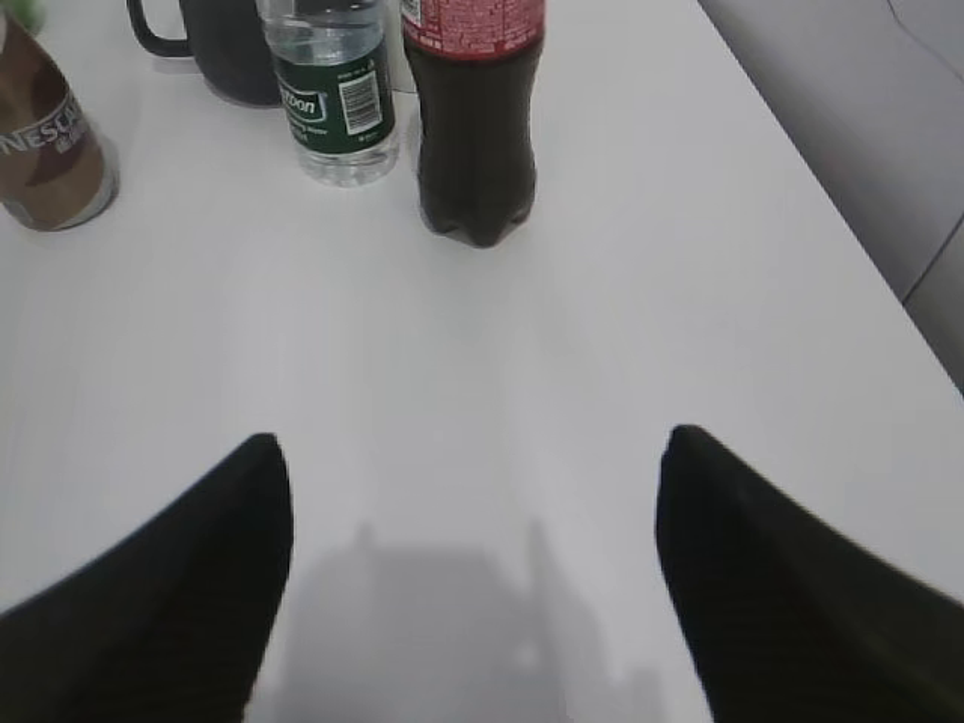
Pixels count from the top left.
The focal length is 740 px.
(1) Which side of the black handle at 169,48, left or right as the camera sees it, would you poke so that it slides farther from the cola bottle at 473,51? Answer in JSON.
Solution: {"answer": "right"}
(2) Rotate the picture 90 degrees anticlockwise: which edge, top or bottom, is the black handle at 169,48 now closer to? Answer in JSON.
Solution: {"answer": "bottom"}
